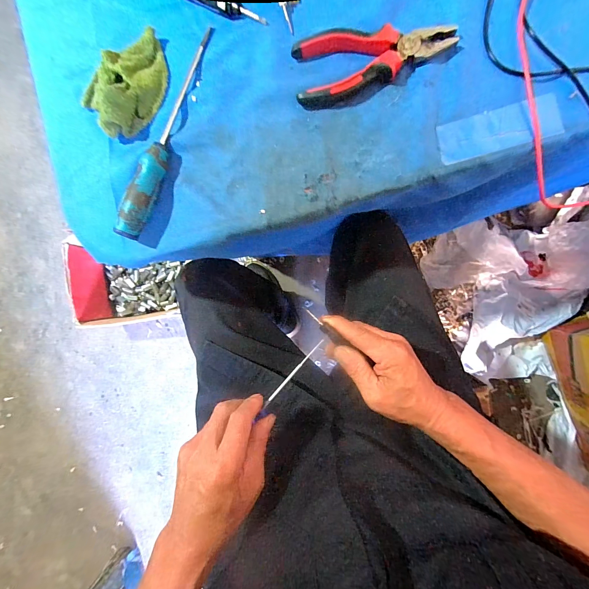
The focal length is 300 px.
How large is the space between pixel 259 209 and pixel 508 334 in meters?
0.780

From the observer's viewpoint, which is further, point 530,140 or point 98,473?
point 98,473

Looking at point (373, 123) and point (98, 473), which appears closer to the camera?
point (373, 123)

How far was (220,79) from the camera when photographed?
32.9 centimetres

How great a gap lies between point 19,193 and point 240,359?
121.9 cm

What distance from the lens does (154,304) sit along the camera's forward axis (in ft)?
3.143

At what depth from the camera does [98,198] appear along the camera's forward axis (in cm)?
34.4

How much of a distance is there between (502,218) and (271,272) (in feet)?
2.359

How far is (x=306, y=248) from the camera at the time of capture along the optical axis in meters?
0.554

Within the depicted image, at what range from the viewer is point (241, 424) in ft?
0.882

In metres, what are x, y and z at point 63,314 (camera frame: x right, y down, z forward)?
(-0.826, 0.070, 1.057)

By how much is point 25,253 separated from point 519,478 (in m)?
1.500

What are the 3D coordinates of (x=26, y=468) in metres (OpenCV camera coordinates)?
(-0.973, 0.634, 1.072)

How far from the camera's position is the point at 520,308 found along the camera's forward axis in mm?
813

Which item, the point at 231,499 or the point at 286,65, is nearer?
the point at 231,499

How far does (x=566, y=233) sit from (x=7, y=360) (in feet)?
5.932

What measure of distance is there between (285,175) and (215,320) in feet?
0.831

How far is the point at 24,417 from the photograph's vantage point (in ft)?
3.471

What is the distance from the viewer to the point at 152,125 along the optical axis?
339mm

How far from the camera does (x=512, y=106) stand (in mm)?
290

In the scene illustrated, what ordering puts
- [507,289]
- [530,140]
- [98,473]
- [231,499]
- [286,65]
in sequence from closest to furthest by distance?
[231,499] → [530,140] → [286,65] → [507,289] → [98,473]

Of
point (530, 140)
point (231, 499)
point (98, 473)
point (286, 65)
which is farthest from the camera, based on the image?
point (98, 473)

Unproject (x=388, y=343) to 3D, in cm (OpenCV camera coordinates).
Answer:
(9.8, 5.1, 30.8)
